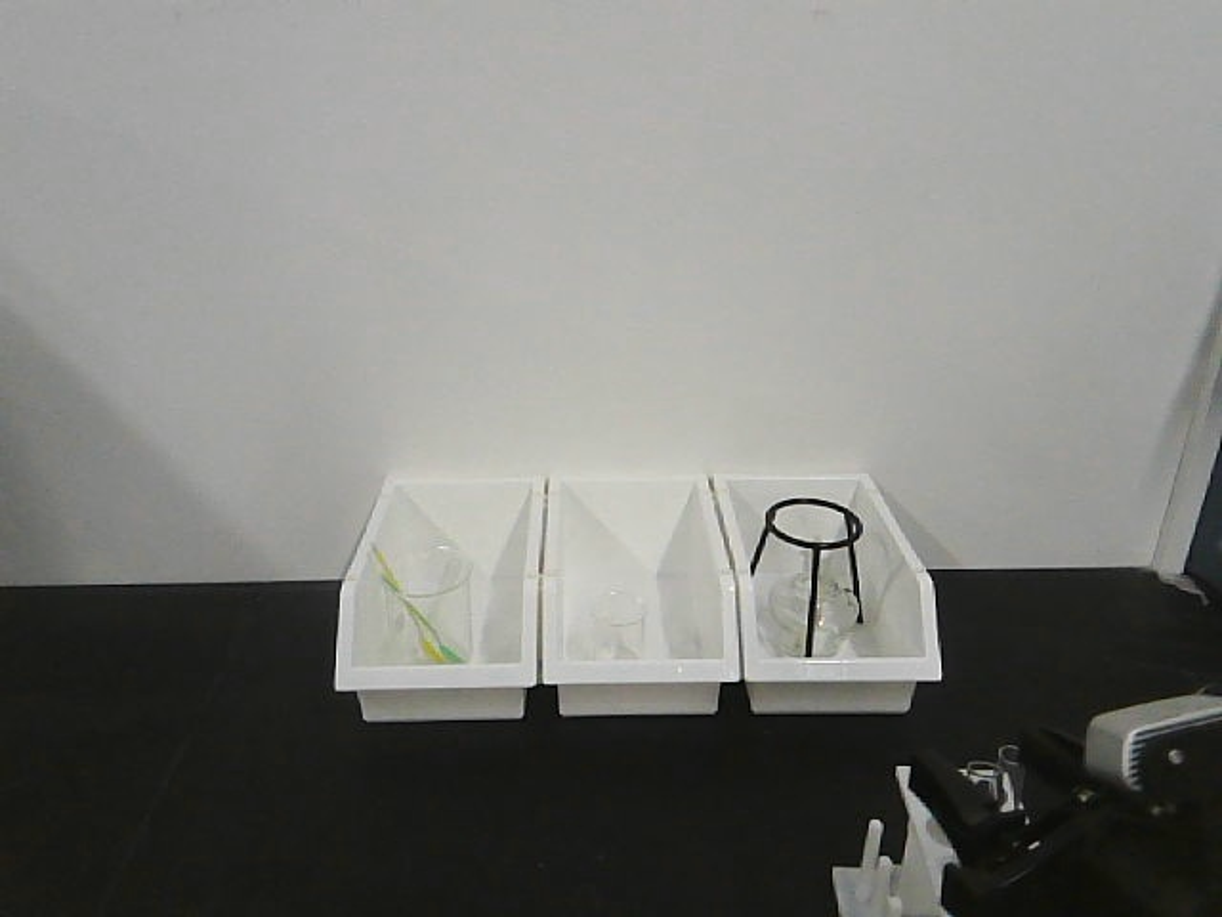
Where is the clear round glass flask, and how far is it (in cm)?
(783, 627), 84.0 cm
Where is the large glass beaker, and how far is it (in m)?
(422, 589), 0.921 m
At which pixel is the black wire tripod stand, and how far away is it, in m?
(844, 543), 0.935 m
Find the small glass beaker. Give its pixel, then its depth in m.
(621, 612), 0.882 m
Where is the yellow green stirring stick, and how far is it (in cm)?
(428, 639), 83.6 cm
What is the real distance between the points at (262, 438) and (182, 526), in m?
0.13
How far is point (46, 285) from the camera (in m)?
0.82
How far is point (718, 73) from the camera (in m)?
0.77
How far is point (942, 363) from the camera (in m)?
0.88
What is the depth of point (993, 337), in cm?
87.6
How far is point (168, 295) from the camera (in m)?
0.83
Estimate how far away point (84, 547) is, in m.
0.92
